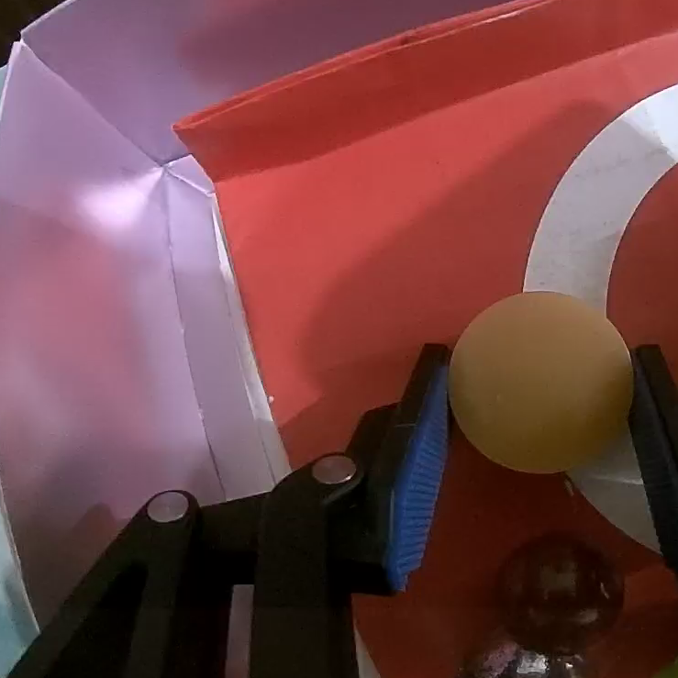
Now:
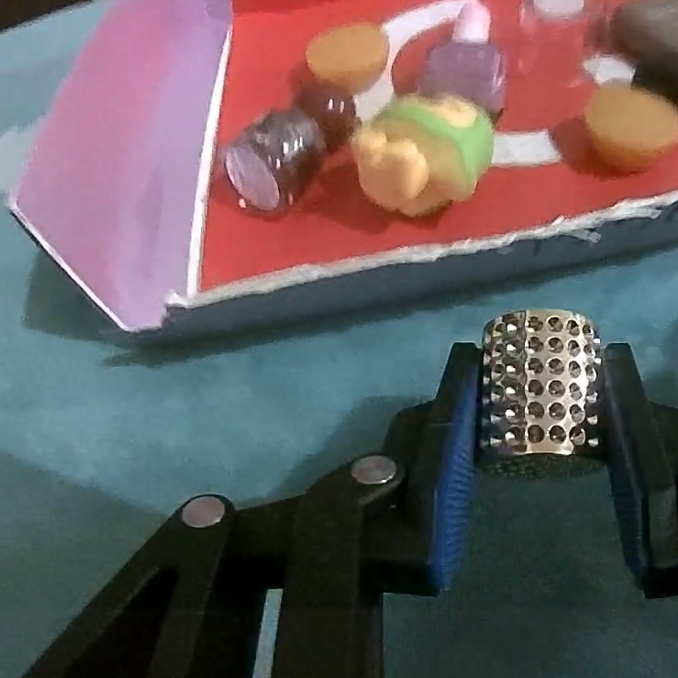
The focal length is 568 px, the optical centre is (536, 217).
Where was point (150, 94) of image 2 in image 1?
hidden
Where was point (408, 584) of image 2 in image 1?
on the gripper
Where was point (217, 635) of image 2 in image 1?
on the gripper
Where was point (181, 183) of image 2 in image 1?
hidden
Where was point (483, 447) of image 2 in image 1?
on the gripper
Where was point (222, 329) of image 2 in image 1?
out of view
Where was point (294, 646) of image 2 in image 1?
on the gripper
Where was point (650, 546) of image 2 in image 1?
on the gripper
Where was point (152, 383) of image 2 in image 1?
out of view
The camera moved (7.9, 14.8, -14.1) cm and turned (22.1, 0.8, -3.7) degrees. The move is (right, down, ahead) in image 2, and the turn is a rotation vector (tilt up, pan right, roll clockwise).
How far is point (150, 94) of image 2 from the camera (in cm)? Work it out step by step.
Same point in image 1: hidden, so can't triangulate
Estimated depth ≈ 18.4 cm
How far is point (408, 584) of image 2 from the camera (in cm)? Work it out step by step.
Same point in image 1: it moves with the camera, so can't triangulate
Estimated depth ≈ 6.4 cm
